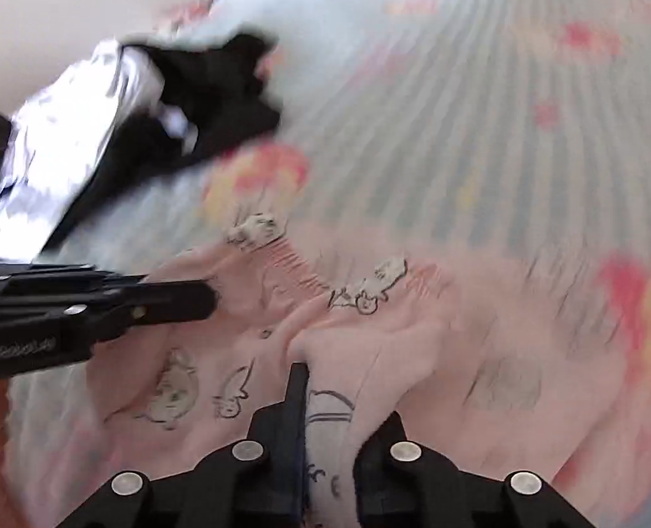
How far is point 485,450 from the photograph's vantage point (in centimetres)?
14.8

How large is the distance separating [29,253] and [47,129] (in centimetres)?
15.7

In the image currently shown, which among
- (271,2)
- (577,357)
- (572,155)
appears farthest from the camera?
(271,2)

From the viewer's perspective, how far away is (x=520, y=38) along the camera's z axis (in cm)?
48.3

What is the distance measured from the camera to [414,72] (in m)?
0.457

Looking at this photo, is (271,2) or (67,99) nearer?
(67,99)

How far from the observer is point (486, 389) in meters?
0.171

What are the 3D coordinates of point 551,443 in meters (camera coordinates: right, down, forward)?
(0.105, 0.082, 0.146)

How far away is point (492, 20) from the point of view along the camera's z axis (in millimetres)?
541

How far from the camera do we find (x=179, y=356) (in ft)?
0.643

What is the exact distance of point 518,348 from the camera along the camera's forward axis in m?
0.184

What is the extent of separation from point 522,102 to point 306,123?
24.5cm

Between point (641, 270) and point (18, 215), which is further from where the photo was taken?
point (18, 215)

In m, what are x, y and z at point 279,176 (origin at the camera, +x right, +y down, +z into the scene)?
(-0.043, -0.082, 0.360)

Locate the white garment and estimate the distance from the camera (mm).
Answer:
[70, 116], 376 mm

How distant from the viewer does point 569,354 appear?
176mm

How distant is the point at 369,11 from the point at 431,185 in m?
0.548

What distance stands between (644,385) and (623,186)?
18.7 cm
